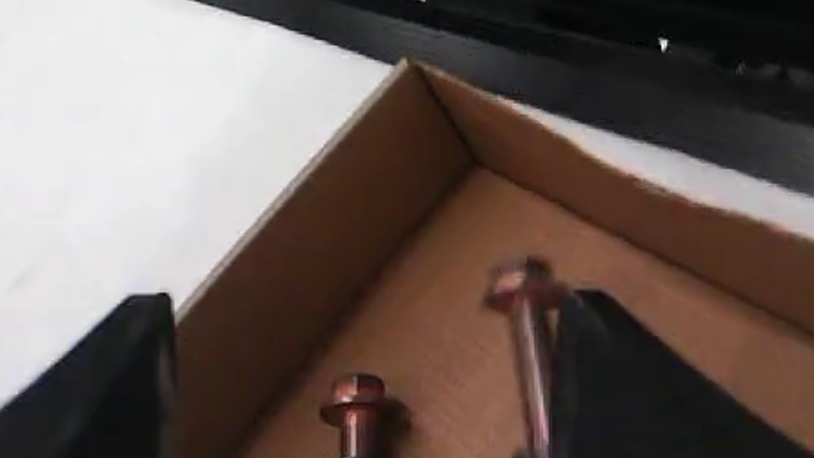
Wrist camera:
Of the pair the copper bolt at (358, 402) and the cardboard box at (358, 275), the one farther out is the cardboard box.
